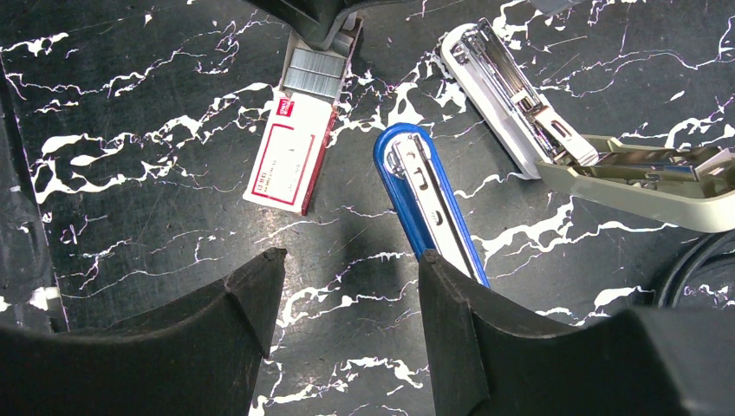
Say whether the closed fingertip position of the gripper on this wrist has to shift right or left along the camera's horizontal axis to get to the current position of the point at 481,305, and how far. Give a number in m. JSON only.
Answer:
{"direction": "right", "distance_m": 0.034}

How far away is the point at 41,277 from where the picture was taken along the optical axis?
23.9 centimetres

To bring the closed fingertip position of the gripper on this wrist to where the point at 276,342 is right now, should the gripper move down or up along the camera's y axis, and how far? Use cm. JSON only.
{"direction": "down", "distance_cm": 6.5}

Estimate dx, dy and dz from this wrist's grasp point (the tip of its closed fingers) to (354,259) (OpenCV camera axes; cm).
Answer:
(0.0, 1.2, 8.6)

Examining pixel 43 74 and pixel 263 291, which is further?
pixel 43 74

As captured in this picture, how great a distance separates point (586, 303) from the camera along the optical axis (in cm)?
23.5

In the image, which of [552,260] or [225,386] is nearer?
[225,386]

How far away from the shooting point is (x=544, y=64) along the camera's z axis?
0.24 meters

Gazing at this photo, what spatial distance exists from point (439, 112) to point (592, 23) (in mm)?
113

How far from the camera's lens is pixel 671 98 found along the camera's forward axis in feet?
0.77

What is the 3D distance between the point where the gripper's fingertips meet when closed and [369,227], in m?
0.09

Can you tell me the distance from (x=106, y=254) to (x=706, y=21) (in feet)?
1.34

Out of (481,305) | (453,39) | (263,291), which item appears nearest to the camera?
(481,305)

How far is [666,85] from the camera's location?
23.6cm

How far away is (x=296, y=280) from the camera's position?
236 millimetres

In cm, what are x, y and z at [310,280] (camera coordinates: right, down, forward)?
(-3.6, 4.3, 23.6)

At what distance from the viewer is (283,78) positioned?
229 millimetres

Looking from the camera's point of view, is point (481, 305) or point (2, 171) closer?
point (481, 305)

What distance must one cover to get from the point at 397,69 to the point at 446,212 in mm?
98

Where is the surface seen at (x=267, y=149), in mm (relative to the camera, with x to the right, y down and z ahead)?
(-57, -35, 213)

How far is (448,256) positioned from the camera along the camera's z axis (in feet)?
0.68

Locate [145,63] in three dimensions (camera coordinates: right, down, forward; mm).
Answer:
(-142, -94, 237)

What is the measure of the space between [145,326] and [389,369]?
0.619 feet

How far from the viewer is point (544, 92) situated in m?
0.24

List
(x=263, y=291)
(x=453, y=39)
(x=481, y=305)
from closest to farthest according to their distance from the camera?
(x=481, y=305) → (x=263, y=291) → (x=453, y=39)

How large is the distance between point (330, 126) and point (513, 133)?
0.358ft

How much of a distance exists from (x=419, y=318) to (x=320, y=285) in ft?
0.21
